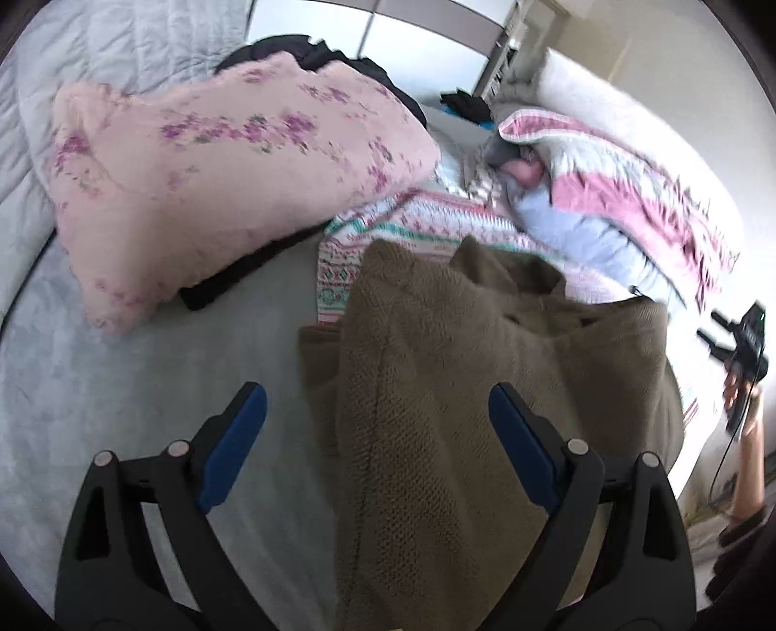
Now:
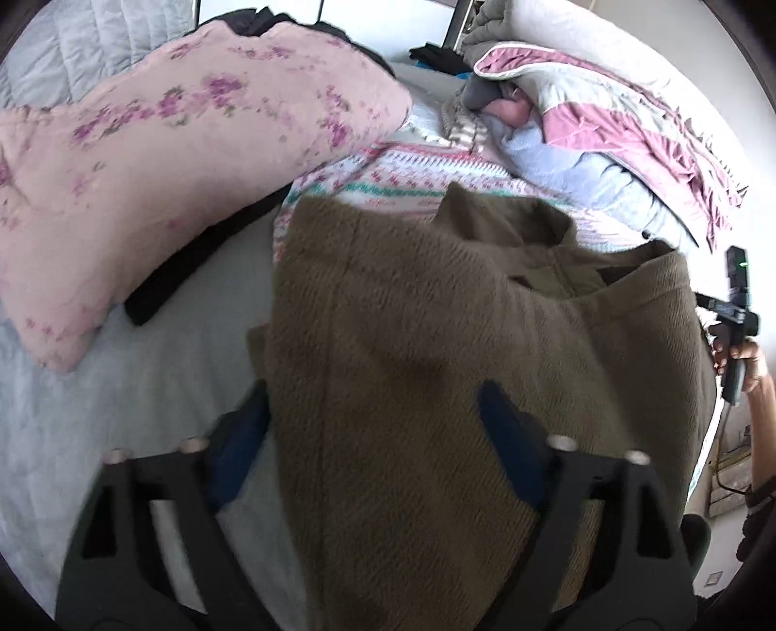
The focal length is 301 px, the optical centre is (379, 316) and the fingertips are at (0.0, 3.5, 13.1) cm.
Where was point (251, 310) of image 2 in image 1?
[298, 312]
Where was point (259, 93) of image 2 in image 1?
[326, 137]
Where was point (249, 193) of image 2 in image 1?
[309, 219]
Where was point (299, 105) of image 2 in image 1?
[355, 152]
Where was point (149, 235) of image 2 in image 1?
[230, 237]
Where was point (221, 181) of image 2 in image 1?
[292, 206]
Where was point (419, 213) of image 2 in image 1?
[436, 256]
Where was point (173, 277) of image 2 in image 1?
[230, 276]
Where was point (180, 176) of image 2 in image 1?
[262, 196]
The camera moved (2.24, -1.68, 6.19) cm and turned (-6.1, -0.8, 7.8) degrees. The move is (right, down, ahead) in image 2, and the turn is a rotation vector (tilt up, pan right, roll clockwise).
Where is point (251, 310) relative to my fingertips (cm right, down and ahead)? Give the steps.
Match in image 1: (298, 312)
Lens distortion: too large to triangulate
Estimated depth ≈ 22.3 cm
Right of the camera ≈ -10.1 cm
Down from the camera ≈ -0.5 cm
From the fingertips = (right, down, depth) - fingertips = (-10.1, -0.5, 22.3) - (0.0, 3.5, 13.1) = (-10.1, -4.0, 9.2) cm
Between the fingers? no
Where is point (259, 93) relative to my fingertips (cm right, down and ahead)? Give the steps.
Match in image 1: (326, 137)
Lens distortion: too large to triangulate
Estimated depth ≈ 18.7 cm
Right of the camera ≈ -10.1 cm
Down from the camera ≈ -18.9 cm
From the fingertips = (right, down, depth) - fingertips = (-10.1, -18.9, 18.7) - (0.0, 3.5, 13.1) = (-10.1, -22.4, 5.6) cm
Between the fingers? no
